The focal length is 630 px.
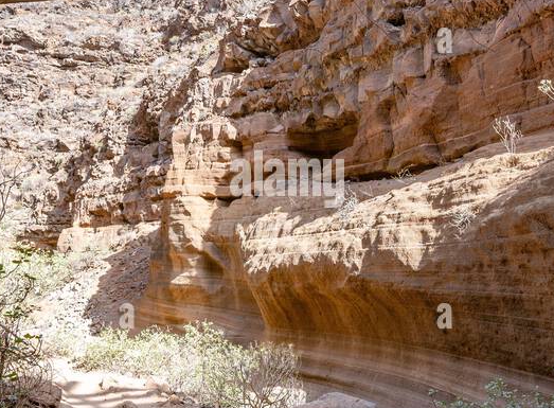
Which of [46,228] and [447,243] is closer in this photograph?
[447,243]

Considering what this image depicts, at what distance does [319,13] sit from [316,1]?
0.99 feet

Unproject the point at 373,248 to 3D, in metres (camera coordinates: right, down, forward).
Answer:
(1.49, 0.70, 9.65)

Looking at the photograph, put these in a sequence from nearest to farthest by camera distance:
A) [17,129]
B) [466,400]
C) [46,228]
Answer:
[466,400]
[46,228]
[17,129]

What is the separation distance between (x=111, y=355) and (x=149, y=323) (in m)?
4.45

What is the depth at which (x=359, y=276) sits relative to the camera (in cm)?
988

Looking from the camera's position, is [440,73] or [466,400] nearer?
[466,400]

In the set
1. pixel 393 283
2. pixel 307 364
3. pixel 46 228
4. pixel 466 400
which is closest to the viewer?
pixel 466 400

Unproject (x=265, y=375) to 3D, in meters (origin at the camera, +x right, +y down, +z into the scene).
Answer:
(-0.18, 2.73, 9.88)

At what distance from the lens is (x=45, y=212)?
74.2 feet

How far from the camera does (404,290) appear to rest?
29.7 feet

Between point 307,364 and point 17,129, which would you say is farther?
point 17,129

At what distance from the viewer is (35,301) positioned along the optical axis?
17.4 m

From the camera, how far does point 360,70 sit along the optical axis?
45.6 ft

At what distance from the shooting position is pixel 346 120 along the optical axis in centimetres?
1446

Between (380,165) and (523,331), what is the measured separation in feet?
20.4

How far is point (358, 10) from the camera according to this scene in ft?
46.3

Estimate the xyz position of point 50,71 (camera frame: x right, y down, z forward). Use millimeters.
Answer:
(-11936, -6928, 33830)

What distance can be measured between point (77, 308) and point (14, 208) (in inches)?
178

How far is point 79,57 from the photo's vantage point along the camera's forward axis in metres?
34.6

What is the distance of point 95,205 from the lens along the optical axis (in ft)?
66.2

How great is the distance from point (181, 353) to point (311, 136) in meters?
6.38

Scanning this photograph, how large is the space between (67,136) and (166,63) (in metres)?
5.41
